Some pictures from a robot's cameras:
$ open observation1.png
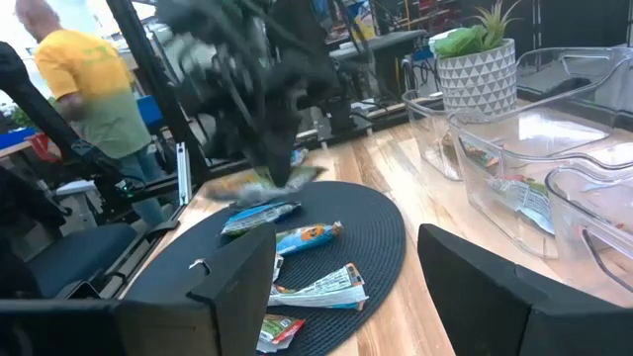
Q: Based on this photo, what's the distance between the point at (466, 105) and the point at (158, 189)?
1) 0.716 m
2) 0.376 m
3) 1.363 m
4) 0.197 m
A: 1)
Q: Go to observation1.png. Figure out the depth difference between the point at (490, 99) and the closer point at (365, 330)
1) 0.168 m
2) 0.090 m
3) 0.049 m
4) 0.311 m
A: 4)
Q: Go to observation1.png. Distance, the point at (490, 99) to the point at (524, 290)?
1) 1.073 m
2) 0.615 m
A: 2)
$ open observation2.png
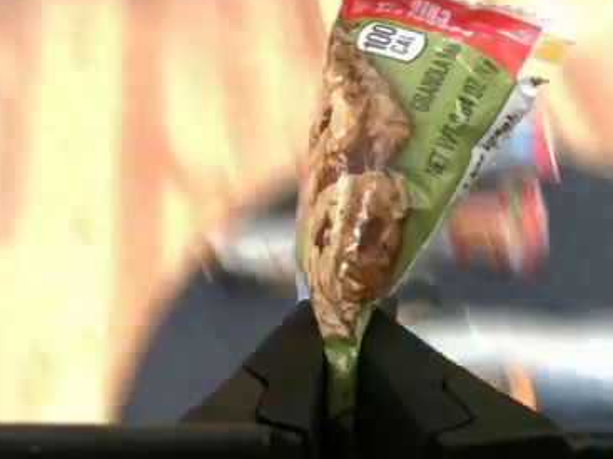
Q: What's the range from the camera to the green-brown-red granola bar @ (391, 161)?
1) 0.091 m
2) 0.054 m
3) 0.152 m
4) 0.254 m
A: 1)
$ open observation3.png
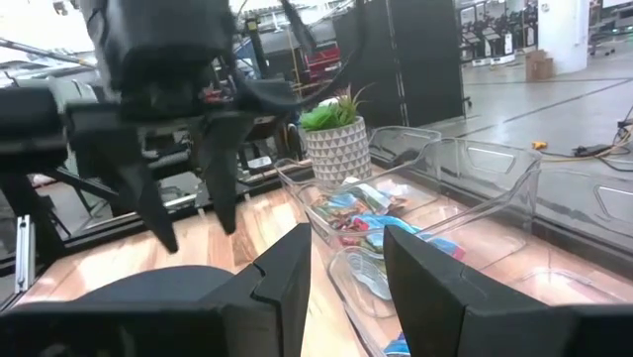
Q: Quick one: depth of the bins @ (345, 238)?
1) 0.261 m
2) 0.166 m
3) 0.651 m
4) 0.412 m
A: 4)
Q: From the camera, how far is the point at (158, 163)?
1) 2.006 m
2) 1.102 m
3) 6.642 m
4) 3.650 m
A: 2)
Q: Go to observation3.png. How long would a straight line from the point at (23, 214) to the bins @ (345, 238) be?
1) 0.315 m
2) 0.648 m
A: 2)
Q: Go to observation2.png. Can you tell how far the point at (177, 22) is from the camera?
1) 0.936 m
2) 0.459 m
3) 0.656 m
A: 2)
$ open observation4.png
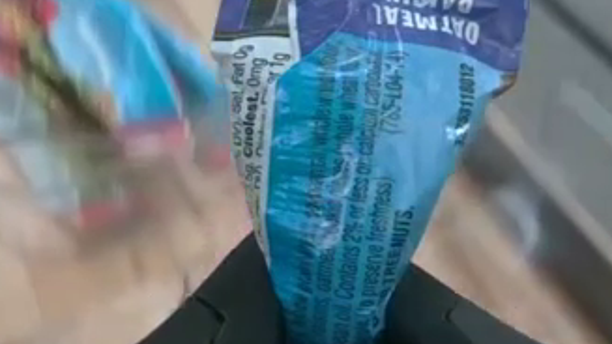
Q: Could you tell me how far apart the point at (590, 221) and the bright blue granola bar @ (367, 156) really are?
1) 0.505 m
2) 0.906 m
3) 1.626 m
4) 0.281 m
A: 4)
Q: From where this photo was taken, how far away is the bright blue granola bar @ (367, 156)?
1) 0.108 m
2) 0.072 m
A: 2)
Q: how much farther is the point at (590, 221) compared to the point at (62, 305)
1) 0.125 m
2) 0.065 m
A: 2)
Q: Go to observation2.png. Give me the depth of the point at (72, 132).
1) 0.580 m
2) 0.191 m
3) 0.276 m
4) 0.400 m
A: 4)
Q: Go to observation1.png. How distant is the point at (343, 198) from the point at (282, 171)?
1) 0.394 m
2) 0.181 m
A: 2)
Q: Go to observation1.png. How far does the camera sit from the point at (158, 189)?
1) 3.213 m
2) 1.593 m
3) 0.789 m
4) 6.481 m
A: 3)
